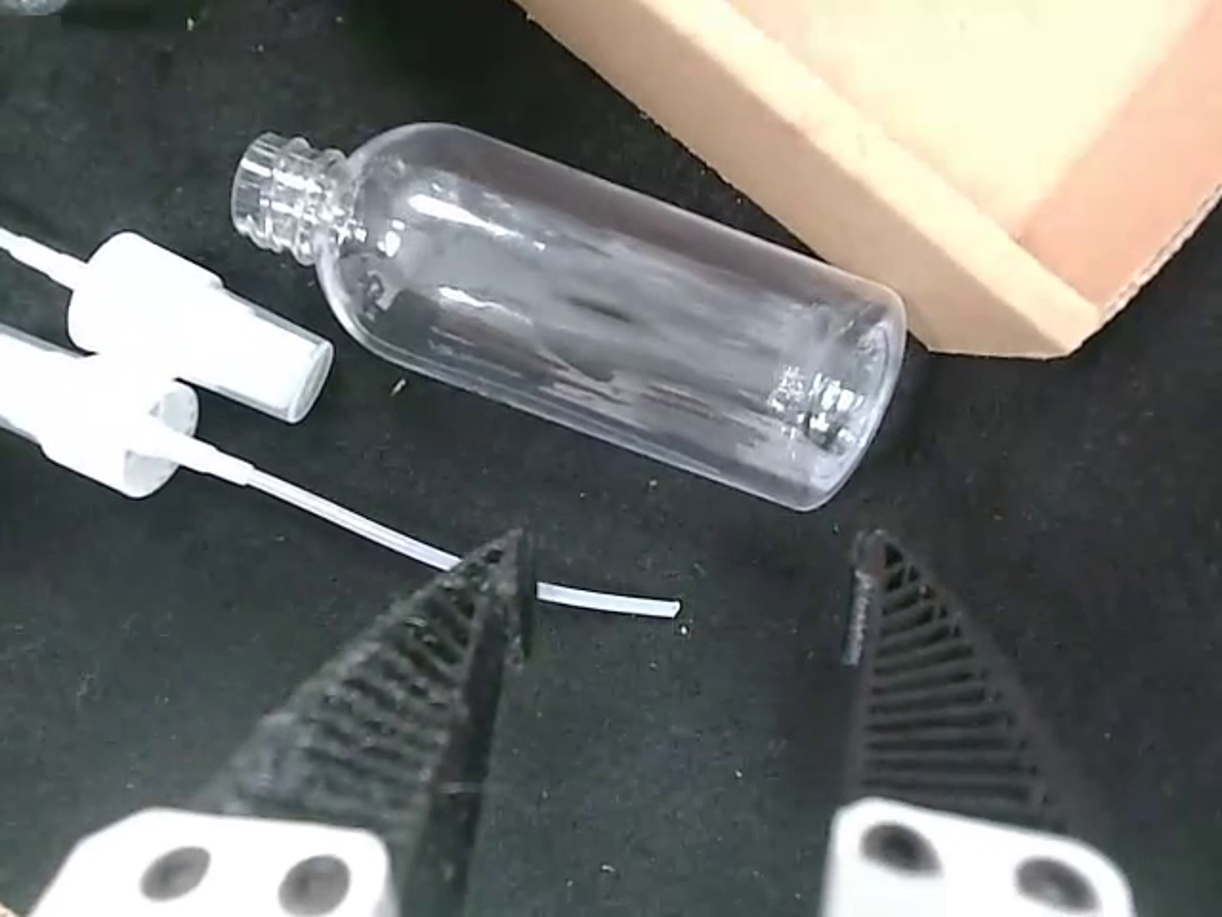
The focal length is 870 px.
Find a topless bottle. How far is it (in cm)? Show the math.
Location: (594, 308)
Edges: (235, 173), (884, 416)
Apparent size = √((884 − 235)² + (416 − 173)²) = 693 px
Physical size ≈ 11.3 cm
Depth = focal length × physical size ÷ apparent size = 870 × 11.3 ÷ 693 = 14.2 cm
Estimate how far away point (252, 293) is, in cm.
16.8
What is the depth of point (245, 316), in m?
0.156
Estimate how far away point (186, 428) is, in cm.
16.6
